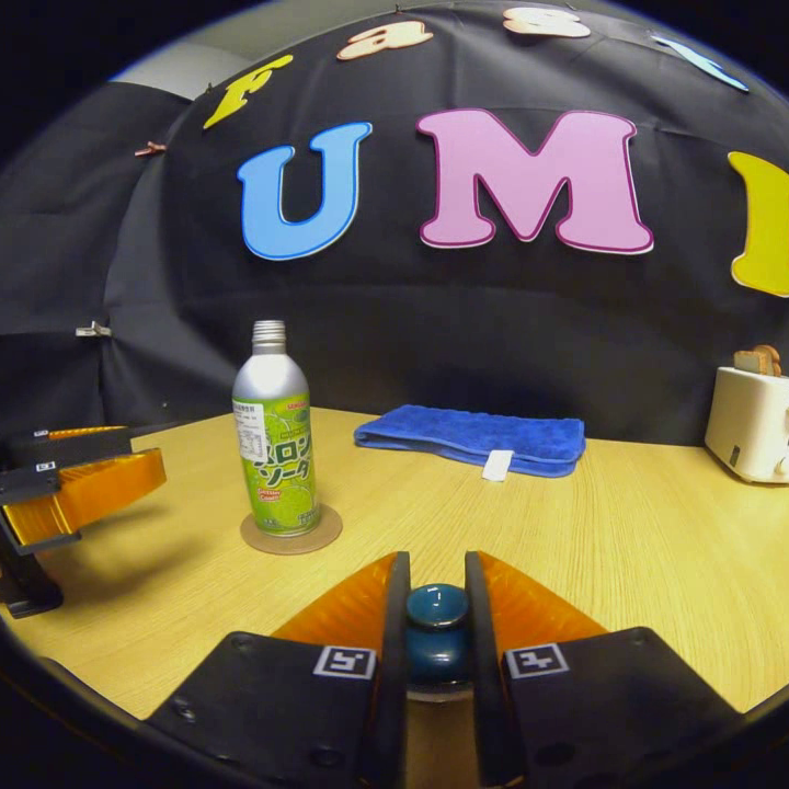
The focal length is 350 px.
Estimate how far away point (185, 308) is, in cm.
74.3
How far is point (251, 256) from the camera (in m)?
0.621
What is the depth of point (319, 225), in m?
0.548
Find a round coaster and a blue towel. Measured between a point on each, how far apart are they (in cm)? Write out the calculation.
Round coaster: at (318, 538), depth: about 27.8 cm
Blue towel: at (455, 434), depth: about 56.3 cm
Difference across the image: about 15.8 cm
Depth difference = 56.3 - 27.8 = 28.5 cm
Total distance = sqrt(difference across the image^2 + depth difference^2) = sqrt(15.8^2 + 28.5^2) = 32.6 cm
